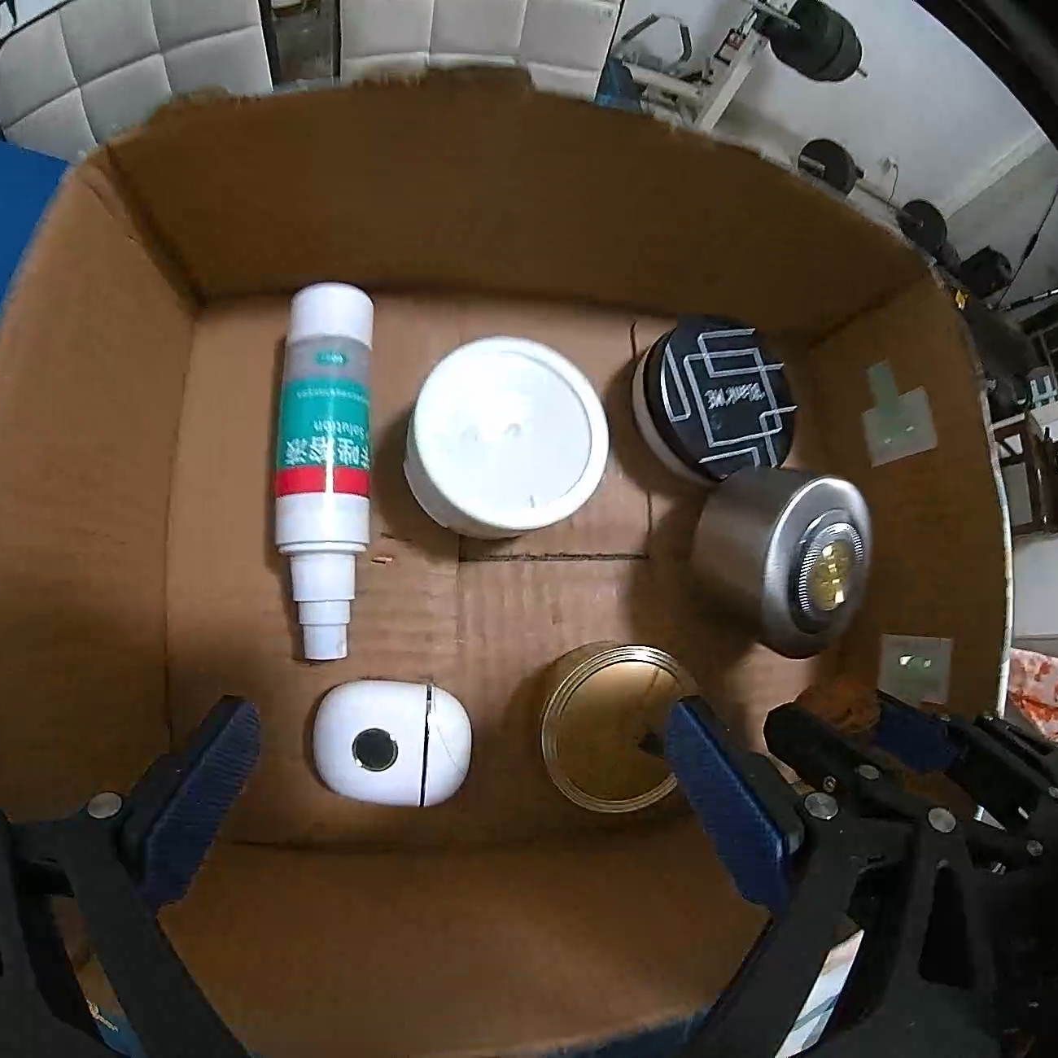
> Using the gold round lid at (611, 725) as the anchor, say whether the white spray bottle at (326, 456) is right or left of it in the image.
left
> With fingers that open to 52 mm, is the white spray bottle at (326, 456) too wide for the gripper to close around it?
no
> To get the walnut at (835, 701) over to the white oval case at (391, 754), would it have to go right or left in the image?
left
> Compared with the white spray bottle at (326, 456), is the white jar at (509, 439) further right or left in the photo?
right
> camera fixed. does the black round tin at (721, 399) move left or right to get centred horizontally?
left
